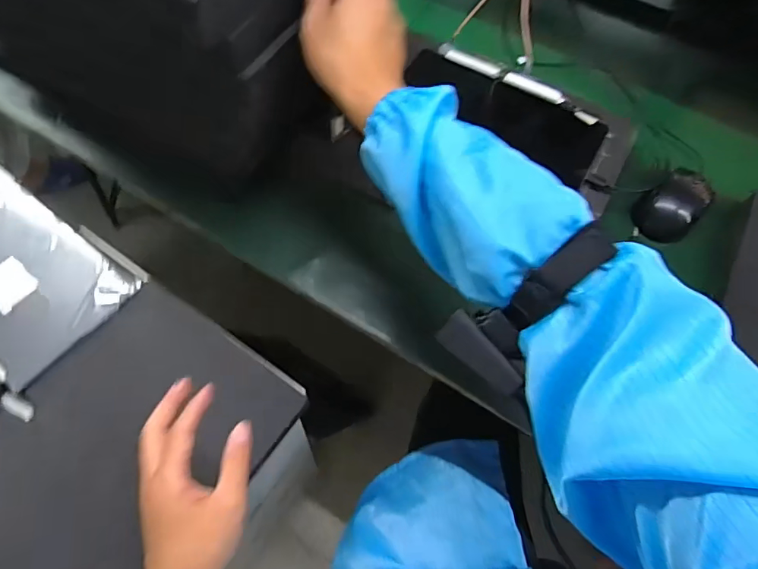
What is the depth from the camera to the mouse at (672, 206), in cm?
58.1
